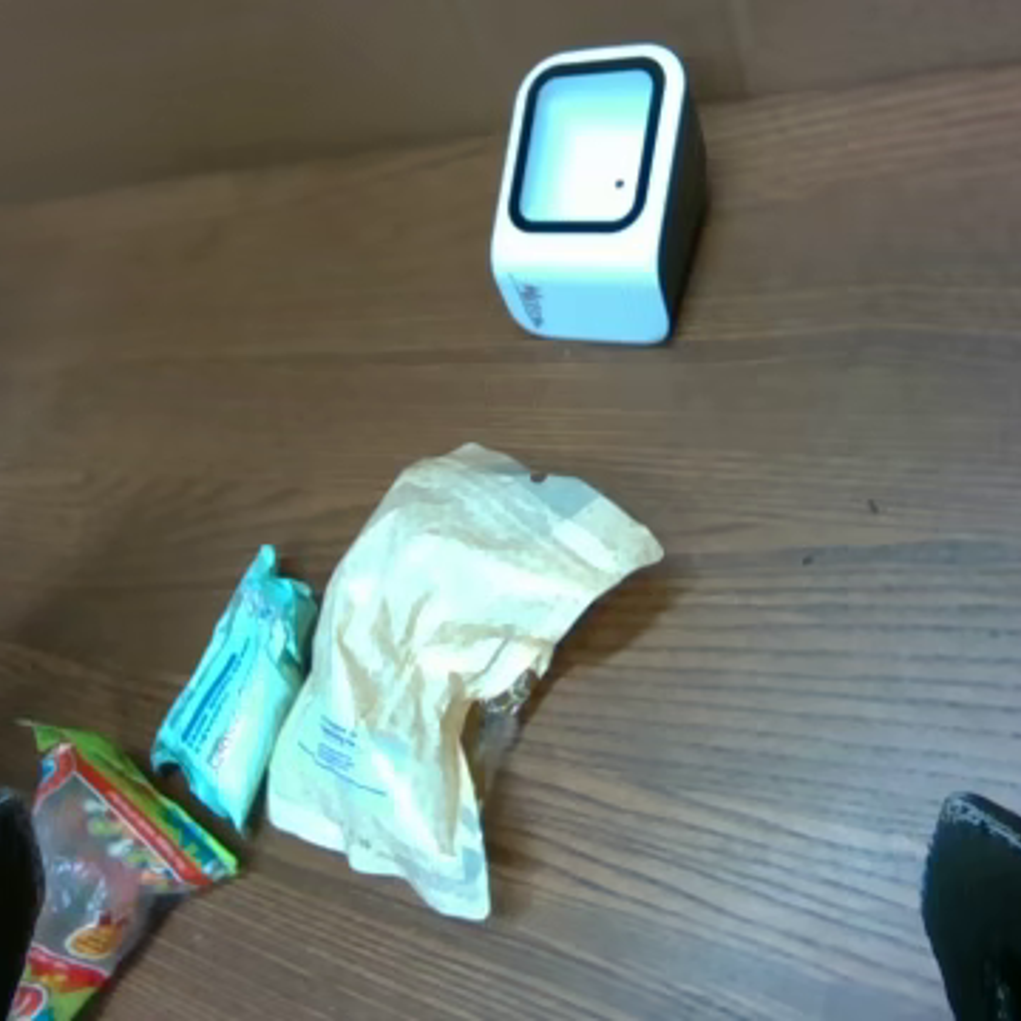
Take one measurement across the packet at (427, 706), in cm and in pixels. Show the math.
True size: about 19.3 cm
Endpoints: (351, 865), (539, 477)
Apparent size = sqrt((539 - 351)^2 + (865 - 477)^2) = 431 px
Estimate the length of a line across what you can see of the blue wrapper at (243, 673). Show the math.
True size: about 11.5 cm
Endpoints: (196, 792), (283, 576)
Apparent size = sqrt((283 - 196)^2 + (792 - 576)^2) = 233 px
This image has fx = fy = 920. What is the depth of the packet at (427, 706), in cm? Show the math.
Distance = focal length * true size / apparent size = 920 * 19.3 / 431 = 41.2 cm
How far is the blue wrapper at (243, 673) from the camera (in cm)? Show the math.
Distance = focal length * true size / apparent size = 920 * 11.5 / 233 = 45.4 cm
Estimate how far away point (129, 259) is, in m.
0.712
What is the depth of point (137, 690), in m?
0.524
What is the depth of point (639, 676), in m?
0.405
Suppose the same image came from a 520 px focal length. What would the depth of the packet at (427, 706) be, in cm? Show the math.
Distance = focal length * true size / apparent size = 520 * 19.3 / 431 = 23.3 cm
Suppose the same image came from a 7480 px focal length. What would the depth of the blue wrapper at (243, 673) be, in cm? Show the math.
Distance = focal length * true size / apparent size = 7480 * 11.5 / 233 = 369.2 cm
